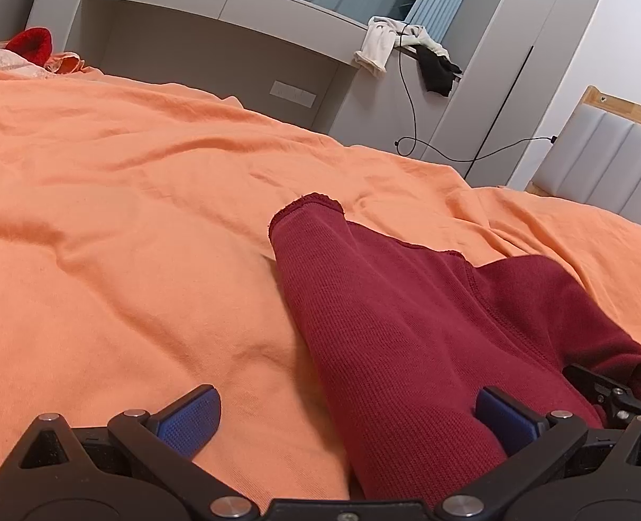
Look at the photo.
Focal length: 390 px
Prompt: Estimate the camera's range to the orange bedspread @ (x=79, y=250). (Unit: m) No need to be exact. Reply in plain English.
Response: I'd estimate 0.18 m.

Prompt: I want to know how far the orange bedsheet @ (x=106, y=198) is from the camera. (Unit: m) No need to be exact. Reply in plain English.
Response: Roughly 0.24 m.

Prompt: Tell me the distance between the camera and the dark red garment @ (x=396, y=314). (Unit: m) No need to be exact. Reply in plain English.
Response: Roughly 0.18 m.

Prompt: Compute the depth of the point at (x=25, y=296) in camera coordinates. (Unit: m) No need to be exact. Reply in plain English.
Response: 0.13 m.

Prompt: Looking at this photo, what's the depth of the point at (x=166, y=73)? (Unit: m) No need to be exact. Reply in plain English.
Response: Maybe 1.91 m.

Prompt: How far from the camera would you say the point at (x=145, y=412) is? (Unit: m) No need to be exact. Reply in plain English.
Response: The point at (x=145, y=412) sits about 0.10 m away.

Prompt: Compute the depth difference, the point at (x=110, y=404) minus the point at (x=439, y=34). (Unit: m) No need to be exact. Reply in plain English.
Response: -1.81 m.

